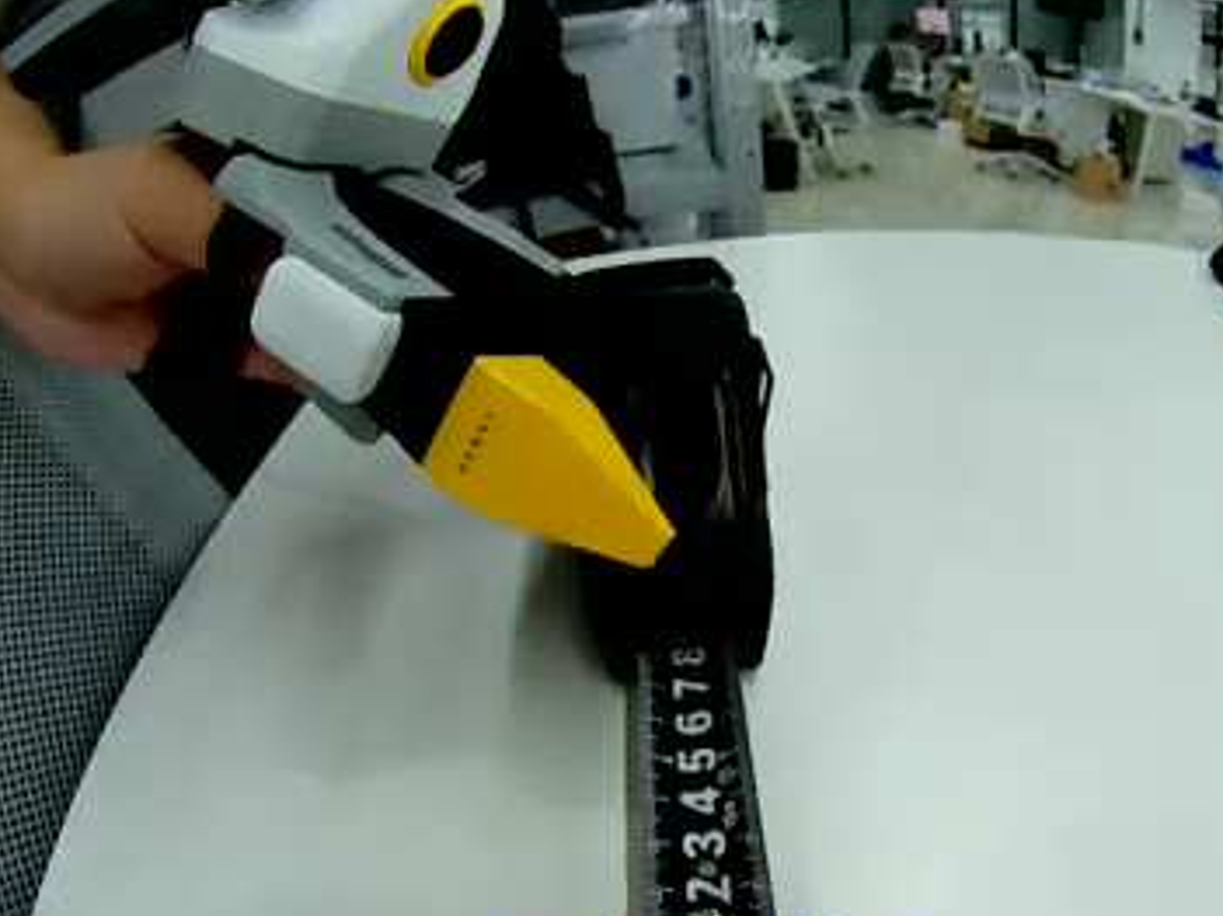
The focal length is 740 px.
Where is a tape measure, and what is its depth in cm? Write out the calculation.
Pixel: (698, 834)
Edge pixels: (635, 841), (760, 823)
Apparent span = sqrt((760 - 635)^2 + (841 - 823)^2) = 126 px
Actual span: about 2.3 cm
Depth = focal length * actual span / apparent span = 740 * 2.3 / 126 = 13.5 cm
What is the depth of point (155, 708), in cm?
18.9
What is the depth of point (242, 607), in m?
0.225
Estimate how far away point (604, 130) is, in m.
0.950
